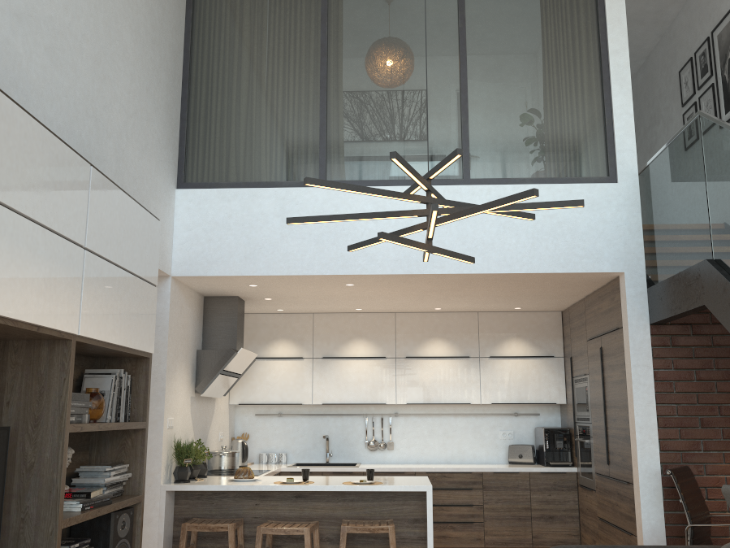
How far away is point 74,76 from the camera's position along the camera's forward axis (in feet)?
12.8

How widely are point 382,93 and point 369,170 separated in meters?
0.65

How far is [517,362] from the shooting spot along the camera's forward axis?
7372 millimetres

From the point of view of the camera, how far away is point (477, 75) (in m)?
5.82

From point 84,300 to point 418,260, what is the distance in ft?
9.31

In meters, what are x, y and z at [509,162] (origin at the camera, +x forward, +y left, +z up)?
(5.66, -1.14, 0.88)

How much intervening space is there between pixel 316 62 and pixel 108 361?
10.0 feet

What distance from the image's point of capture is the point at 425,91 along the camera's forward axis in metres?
5.81

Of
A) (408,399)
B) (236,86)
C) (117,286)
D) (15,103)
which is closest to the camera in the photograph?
(15,103)

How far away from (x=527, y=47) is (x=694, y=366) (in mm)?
2800

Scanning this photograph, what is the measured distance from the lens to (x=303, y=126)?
5797 millimetres

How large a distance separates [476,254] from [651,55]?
472cm

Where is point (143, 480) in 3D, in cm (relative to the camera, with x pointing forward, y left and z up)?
(398, 122, -114)

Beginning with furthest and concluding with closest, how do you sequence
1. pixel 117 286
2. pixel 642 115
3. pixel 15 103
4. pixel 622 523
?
pixel 642 115 → pixel 622 523 → pixel 117 286 → pixel 15 103

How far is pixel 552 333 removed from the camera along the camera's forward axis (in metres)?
7.41

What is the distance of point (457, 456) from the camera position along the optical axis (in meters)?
7.53

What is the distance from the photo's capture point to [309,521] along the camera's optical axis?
5.20 metres

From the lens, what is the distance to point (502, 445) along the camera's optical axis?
753cm

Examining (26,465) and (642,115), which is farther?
(642,115)

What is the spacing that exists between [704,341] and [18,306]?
4.62 metres

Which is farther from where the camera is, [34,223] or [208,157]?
[208,157]

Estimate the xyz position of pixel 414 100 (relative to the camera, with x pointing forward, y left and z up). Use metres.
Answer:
(5.80, -0.40, 1.40)

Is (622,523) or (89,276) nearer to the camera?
(89,276)
